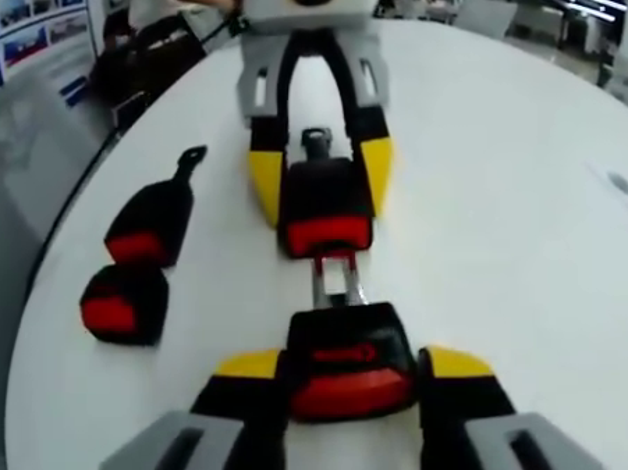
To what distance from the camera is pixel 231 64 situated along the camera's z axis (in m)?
0.60

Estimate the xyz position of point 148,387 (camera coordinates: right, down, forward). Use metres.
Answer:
(-0.088, 0.079, 0.120)

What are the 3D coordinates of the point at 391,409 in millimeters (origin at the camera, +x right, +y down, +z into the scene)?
(27, 66, 93)

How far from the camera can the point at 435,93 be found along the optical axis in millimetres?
349

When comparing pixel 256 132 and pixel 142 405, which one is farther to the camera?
pixel 256 132

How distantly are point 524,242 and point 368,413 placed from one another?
0.482ft

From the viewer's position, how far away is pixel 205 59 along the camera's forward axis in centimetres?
75.5

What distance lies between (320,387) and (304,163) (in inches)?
5.63

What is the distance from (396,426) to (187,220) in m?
0.18

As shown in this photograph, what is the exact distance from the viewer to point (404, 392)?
91mm

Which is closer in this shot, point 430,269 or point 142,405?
point 142,405

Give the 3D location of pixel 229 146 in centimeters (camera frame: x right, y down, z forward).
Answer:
(-8.8, -8.9, 28.2)

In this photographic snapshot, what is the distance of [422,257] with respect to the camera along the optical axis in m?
0.16

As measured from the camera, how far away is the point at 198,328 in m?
0.14

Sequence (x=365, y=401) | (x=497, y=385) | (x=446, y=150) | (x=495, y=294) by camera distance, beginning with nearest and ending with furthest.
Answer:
(x=497, y=385), (x=365, y=401), (x=495, y=294), (x=446, y=150)

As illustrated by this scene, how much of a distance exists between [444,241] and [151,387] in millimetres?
188

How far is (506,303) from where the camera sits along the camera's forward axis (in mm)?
130

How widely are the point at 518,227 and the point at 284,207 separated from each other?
0.512ft

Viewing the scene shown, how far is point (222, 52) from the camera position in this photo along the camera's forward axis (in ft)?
2.65

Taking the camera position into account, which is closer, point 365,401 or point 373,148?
point 365,401

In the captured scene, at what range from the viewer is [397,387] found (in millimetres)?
91

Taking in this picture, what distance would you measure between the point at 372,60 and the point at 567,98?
1.776 feet

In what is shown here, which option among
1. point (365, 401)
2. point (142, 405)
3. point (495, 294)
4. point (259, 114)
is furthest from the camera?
point (259, 114)
